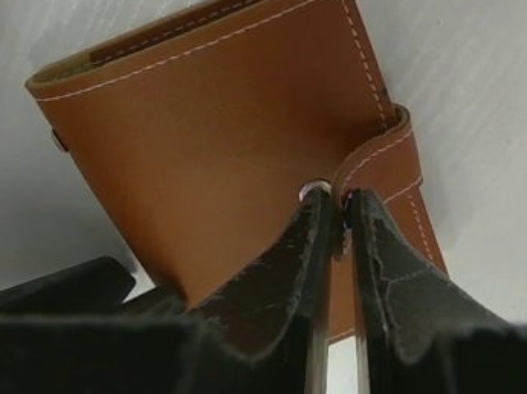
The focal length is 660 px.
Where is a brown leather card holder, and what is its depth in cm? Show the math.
Location: (226, 106)
Edges: (113, 219), (398, 105)
Apparent size = sqrt((398 - 113)^2 + (219 - 105)^2) = 307 px
Physical size: about 7.6 cm
Distance from the camera = focal length * physical size / apparent size = 660 * 7.6 / 307 = 16.3 cm
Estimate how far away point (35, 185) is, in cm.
17.2
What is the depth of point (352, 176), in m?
0.157
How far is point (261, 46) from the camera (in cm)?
14.7
